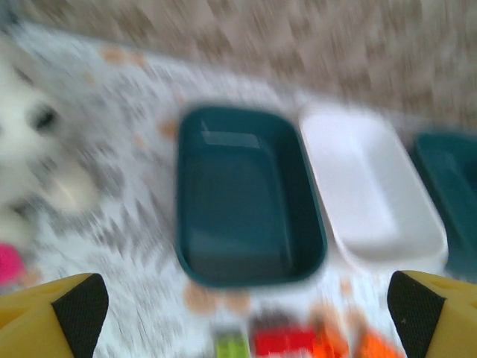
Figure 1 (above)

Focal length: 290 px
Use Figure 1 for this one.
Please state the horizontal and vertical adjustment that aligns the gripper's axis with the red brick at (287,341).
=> right: 0.044 m, down: 0.202 m
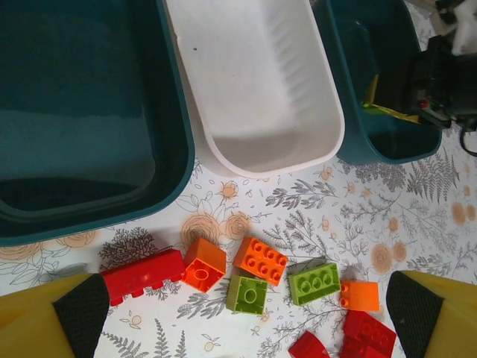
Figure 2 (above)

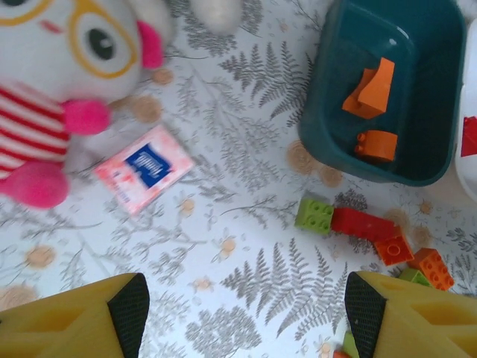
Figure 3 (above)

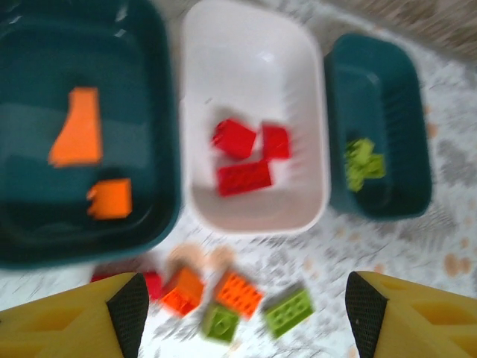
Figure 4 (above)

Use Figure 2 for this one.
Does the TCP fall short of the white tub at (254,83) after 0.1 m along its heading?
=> yep
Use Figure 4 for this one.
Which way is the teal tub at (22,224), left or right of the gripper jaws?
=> left
